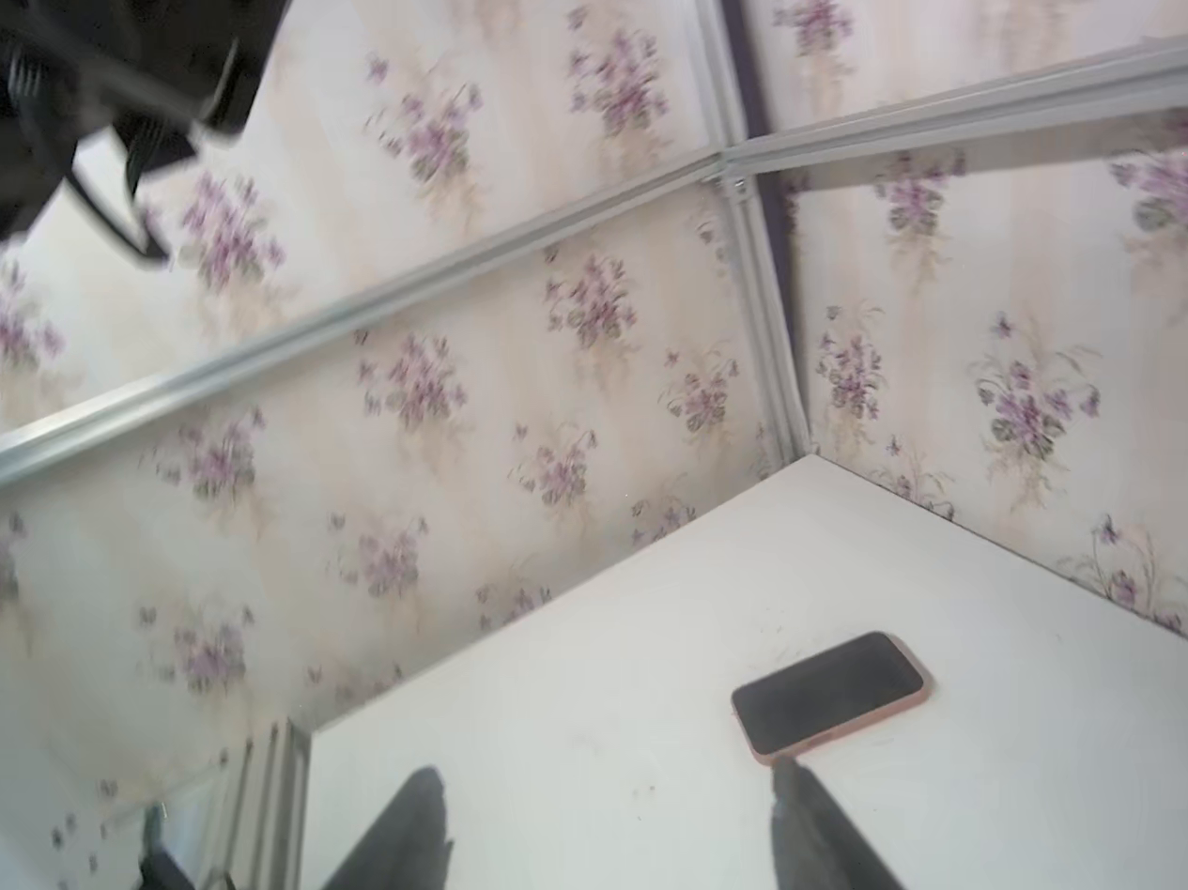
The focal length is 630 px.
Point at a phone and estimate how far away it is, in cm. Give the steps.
Location: (862, 682)
Edge pixels: (744, 730), (914, 659)
Apparent size = sqrt((914 - 744)^2 + (730 - 659)^2) = 184 px
Actual size: about 15.2 cm
Depth = focal length * actual size / apparent size = 630 * 15.2 / 184 = 52.0 cm
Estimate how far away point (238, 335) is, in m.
0.650
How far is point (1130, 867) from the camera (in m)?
0.372
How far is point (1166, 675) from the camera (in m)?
0.461
